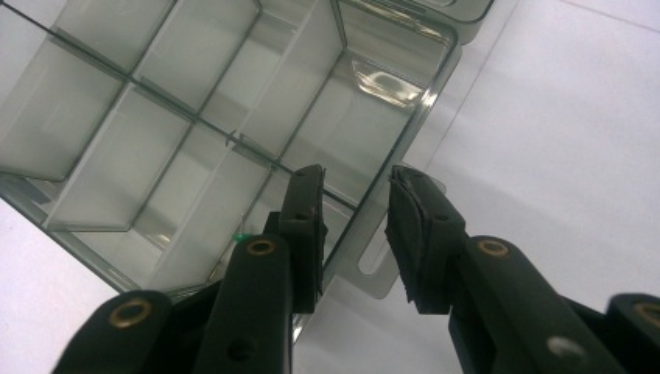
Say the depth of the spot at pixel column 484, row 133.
About 13.7cm

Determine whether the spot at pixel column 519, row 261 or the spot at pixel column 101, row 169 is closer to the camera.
The spot at pixel column 519, row 261

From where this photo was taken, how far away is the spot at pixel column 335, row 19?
About 13.1cm

